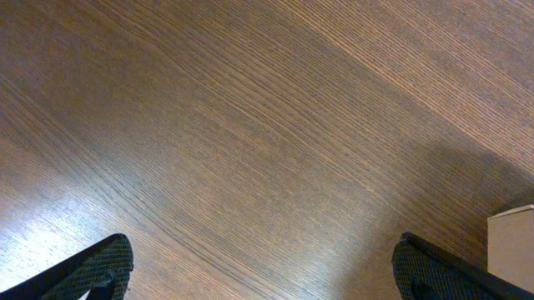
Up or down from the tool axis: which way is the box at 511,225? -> down
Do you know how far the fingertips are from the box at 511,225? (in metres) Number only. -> 0.268
